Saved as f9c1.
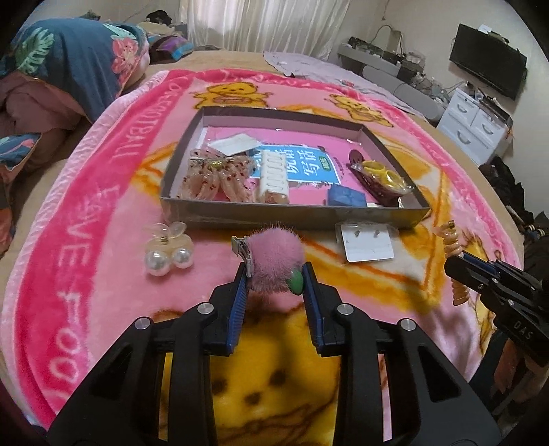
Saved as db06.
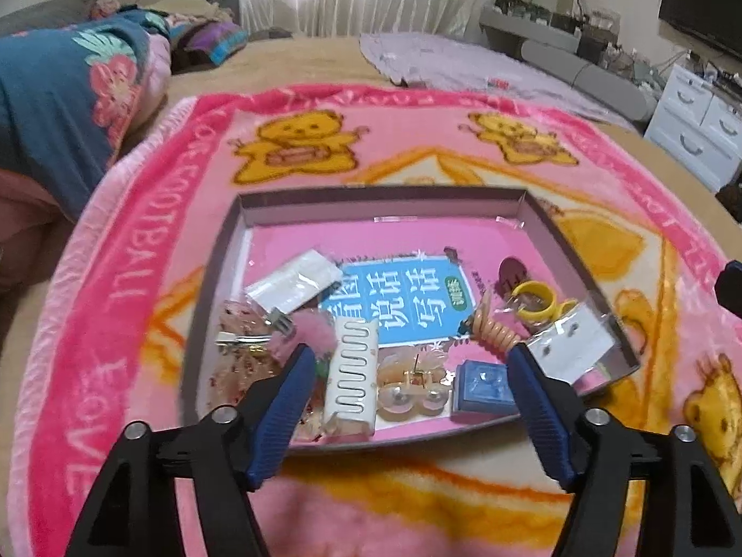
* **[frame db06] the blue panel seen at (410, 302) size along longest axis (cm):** 11.9
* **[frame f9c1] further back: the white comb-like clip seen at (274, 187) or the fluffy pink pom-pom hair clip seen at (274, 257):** white comb-like clip
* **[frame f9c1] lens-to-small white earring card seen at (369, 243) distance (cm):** 20.0
